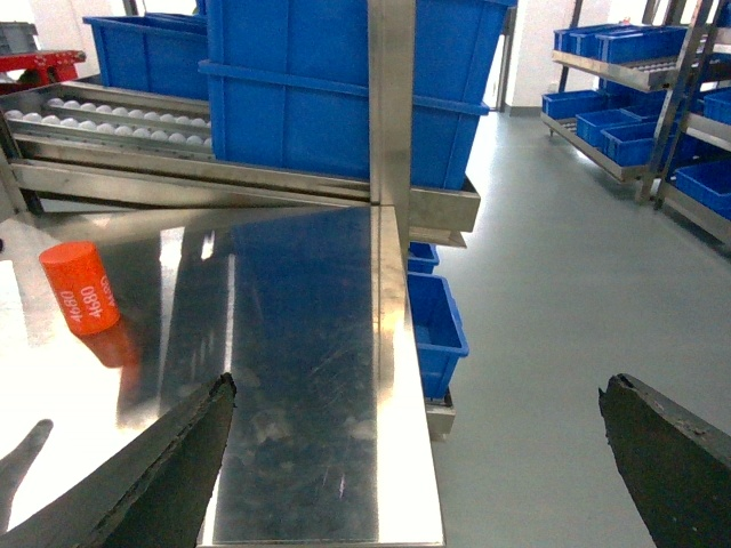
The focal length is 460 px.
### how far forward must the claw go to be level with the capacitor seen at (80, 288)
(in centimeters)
Something like 29.0 centimeters.

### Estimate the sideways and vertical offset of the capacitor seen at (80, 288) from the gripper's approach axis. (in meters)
It's 0.293 meters left and 0.151 meters down in the gripper's frame.

